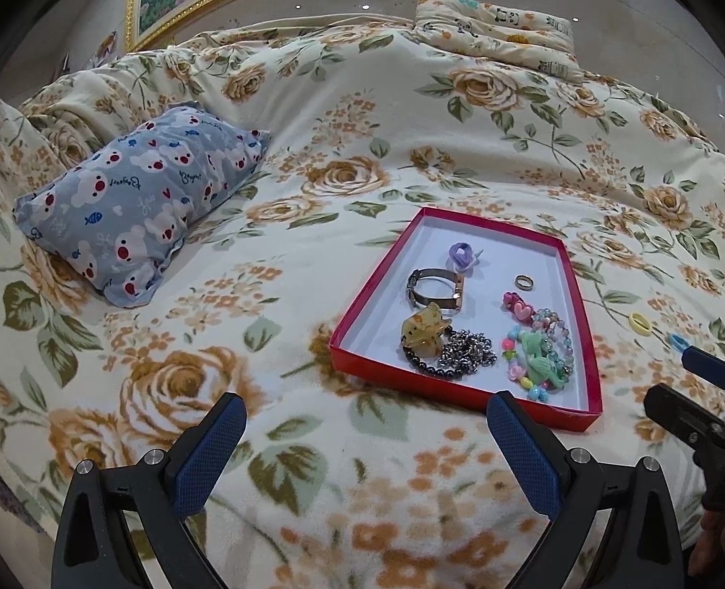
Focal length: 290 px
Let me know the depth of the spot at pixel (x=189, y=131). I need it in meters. Roughly 0.476 m
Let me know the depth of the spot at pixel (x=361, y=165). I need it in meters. Roughly 0.605 m
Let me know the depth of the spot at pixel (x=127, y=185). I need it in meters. Roughly 0.341 m
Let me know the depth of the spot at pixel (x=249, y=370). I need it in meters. Roughly 0.260 m
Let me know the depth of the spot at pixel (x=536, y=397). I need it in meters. Roughly 0.188 m
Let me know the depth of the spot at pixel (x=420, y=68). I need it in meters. Roughly 0.516 m
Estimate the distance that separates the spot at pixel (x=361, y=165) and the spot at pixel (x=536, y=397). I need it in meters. Roughly 0.568 m
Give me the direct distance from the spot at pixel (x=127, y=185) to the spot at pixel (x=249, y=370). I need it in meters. Roughly 0.382 m
